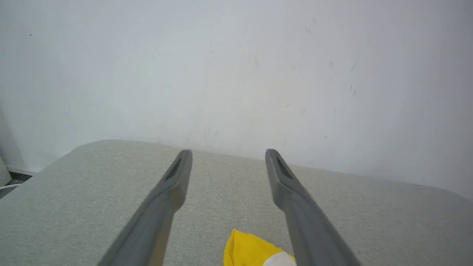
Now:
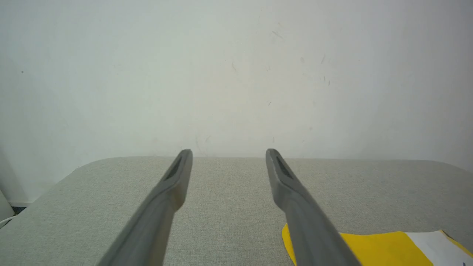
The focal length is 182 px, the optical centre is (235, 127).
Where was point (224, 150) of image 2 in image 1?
[231, 147]
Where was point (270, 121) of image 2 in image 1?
[284, 124]
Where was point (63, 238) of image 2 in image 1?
[56, 229]
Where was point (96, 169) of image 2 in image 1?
[98, 151]
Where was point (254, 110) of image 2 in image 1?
[269, 110]
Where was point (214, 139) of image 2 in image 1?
[222, 134]
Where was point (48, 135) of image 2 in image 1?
[52, 106]
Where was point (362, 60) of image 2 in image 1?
[393, 74]
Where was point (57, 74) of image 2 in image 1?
[67, 44]
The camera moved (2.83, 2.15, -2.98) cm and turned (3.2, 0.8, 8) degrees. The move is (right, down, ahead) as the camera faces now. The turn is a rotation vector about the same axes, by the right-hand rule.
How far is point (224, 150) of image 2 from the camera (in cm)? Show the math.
Same point in image 1: (231, 147)
Lens distortion: small
Without the rotation = (231, 147) rotated by (-3.2, -0.8, -8) degrees = (232, 158)
Shift in x = 232 - 224 = 8 px, too small to triangulate
Depth ≈ 64.3 cm
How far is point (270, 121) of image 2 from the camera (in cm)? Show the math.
Same point in image 1: (284, 124)
Lens distortion: small
Without the rotation = (284, 124) rotated by (-3.2, -0.8, -8) degrees = (281, 128)
Shift in x = 281 - 270 = 11 px
Pixels from centre = 281 - 235 = 46 px
Depth = (focal length * move right - pixels from centre * move ahead) / shift = (182 * 2.83 - 46 * (-2.98)) / 11 = (515.06 - (-137.08)) / 11 = 652.14 / 11 = 59.3 cm
